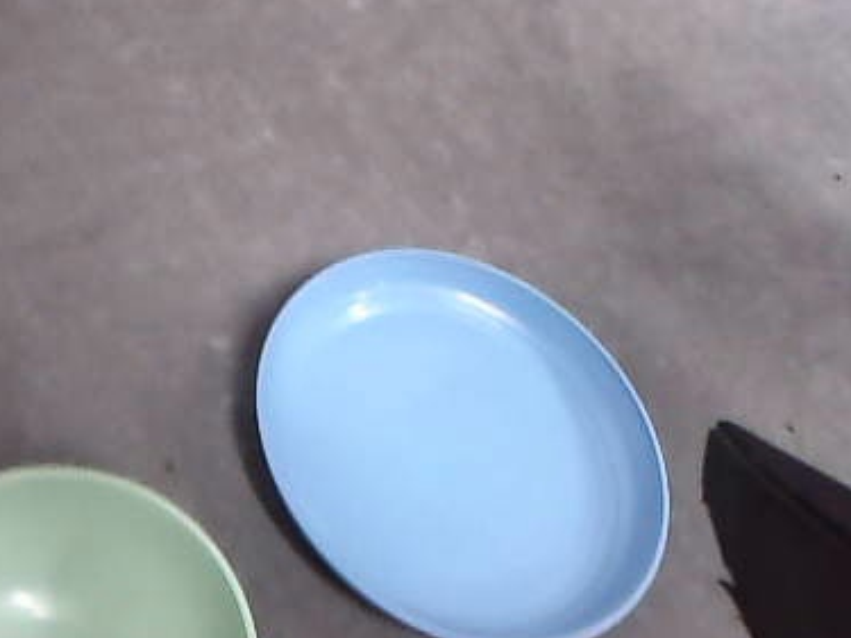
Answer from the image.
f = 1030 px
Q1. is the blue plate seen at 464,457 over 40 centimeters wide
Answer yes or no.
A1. No.

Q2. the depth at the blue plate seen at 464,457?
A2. Approximately 48.1 centimeters.

